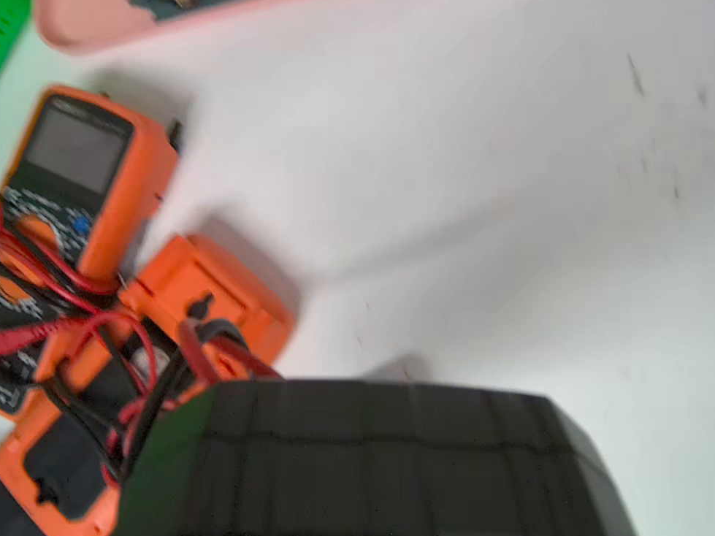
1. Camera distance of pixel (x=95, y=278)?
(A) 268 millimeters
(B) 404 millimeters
(A) 268 millimeters
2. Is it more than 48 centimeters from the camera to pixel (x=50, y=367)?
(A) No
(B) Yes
(A) No
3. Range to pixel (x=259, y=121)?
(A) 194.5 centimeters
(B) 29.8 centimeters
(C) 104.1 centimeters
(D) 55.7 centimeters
(B) 29.8 centimeters
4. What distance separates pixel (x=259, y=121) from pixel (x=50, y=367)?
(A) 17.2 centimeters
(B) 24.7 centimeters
(A) 17.2 centimeters
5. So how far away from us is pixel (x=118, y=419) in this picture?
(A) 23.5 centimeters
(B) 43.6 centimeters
(A) 23.5 centimeters
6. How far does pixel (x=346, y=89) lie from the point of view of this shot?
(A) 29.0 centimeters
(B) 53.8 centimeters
(A) 29.0 centimeters
